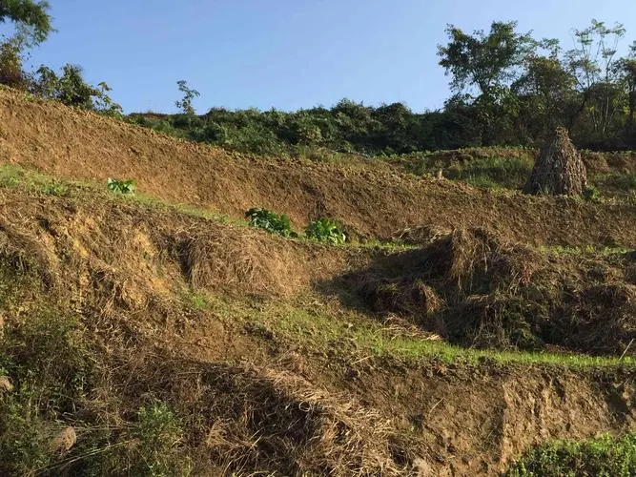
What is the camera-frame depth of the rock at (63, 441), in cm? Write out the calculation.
Opposite edges: (53, 451), (74, 429)
Actual size across the view ≈ 20.6 cm
Apparent size = sqrt((74 - 53)^2 + (451 - 429)^2) = 30 px
Focal length ≈ 670 px
Distance from the camera = focal length * actual size / apparent size = 670 * 20.6 / 30 = 460.1 cm
